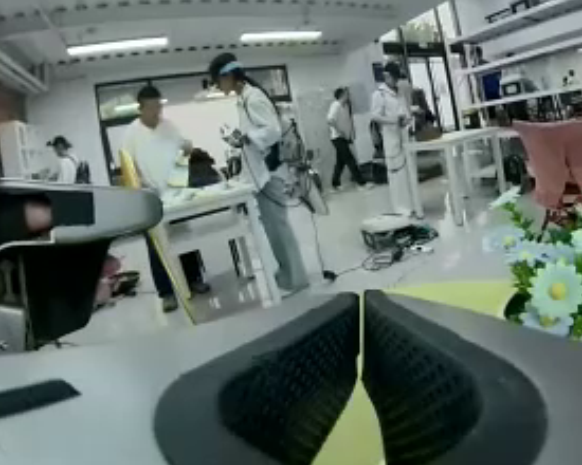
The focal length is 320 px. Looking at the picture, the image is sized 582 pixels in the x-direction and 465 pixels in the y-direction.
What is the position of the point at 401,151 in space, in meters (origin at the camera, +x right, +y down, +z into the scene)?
(1.101, -0.793, 3.030)

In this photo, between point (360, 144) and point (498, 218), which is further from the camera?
point (360, 144)

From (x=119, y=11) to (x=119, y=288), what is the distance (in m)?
3.086

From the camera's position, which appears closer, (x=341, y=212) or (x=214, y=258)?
(x=214, y=258)

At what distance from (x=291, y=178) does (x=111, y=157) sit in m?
4.330

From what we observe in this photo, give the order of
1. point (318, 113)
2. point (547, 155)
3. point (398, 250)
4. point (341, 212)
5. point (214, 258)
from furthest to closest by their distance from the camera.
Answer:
point (318, 113)
point (341, 212)
point (214, 258)
point (398, 250)
point (547, 155)

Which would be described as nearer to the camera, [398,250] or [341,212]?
[398,250]

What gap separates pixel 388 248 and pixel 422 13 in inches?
150.71

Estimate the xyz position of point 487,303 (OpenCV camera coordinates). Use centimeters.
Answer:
(28.7, 12.2, 44.0)

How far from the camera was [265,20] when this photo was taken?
13.220 feet

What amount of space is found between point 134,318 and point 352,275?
1.750 m

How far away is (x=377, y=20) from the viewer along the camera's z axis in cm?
420.3

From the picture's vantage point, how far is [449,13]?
467.5 cm

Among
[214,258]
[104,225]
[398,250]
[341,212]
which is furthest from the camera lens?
[341,212]

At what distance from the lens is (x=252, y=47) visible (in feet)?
15.949

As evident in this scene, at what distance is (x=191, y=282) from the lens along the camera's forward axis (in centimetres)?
287.9

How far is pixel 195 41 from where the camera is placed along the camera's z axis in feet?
14.744

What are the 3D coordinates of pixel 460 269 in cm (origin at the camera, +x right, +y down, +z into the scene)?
(111.4, 29.6, 202.1)

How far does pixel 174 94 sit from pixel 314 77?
95.46 inches

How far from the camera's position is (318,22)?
4.218 m

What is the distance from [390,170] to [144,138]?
230.8 centimetres

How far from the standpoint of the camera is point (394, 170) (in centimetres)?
316.3

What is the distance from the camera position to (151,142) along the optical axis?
2.278m
